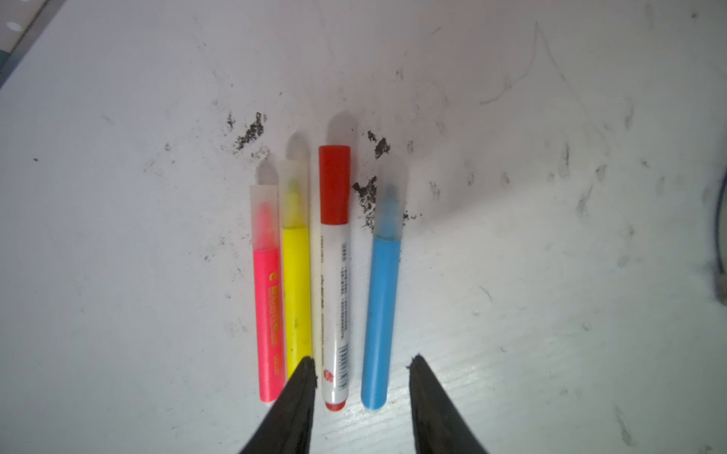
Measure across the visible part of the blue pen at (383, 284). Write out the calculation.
Physical span: about 13.3 cm
Edges: (375, 409), (393, 155)
Apparent span = sqrt((393 - 375)^2 + (409 - 155)^2) = 255 px
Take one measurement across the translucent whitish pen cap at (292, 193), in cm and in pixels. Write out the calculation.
Physical span: about 1.6 cm
Edges: (279, 194), (307, 193)
Apparent span = sqrt((307 - 279)^2 + (194 - 193)^2) = 28 px
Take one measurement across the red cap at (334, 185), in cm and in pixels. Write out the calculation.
Physical span: about 1.6 cm
Edges: (320, 185), (350, 185)
Apparent span = 350 - 320 = 30 px
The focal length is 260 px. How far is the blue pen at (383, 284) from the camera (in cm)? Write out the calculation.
Depth = focal length * physical span / apparent span = 260 * 13.3 / 255 = 13.6 cm
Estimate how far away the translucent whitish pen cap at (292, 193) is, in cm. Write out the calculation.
Depth = focal length * physical span / apparent span = 260 * 1.6 / 28 = 14.9 cm
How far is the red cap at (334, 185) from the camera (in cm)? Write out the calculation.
Depth = focal length * physical span / apparent span = 260 * 1.6 / 30 = 13.9 cm
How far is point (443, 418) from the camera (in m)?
0.066
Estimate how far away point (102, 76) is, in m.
0.173
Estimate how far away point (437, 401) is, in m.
0.072
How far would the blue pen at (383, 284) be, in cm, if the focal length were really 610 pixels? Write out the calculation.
Depth = focal length * physical span / apparent span = 610 * 13.3 / 255 = 31.8 cm
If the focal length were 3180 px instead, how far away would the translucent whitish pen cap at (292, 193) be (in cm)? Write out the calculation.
Depth = focal length * physical span / apparent span = 3180 * 1.6 / 28 = 181.7 cm
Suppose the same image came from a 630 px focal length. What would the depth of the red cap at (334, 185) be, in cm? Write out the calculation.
Depth = focal length * physical span / apparent span = 630 * 1.6 / 30 = 33.6 cm
